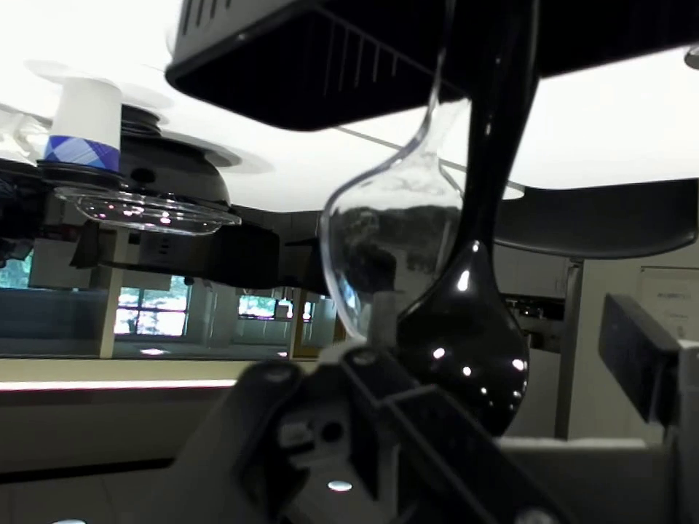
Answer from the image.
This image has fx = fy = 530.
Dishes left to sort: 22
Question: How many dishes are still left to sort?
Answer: There are 22 dishes left to sort.

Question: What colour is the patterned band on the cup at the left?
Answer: Blue

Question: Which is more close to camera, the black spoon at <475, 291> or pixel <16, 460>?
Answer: the black spoon at <475, 291>

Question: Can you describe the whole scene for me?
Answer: The view seems to be upside down, with a bright tabletop along the top and a room with windows behind it. Two spoon-like utensils, one see-through and one dark, are near the gripper by a dark slotted container. A cup, a bowl and some dishes are off to the left.

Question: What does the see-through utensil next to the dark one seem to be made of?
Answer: Clear plastic or glass

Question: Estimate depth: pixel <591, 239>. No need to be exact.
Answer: approximately 1.0 m

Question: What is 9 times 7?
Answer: 9 times 7 is 63.

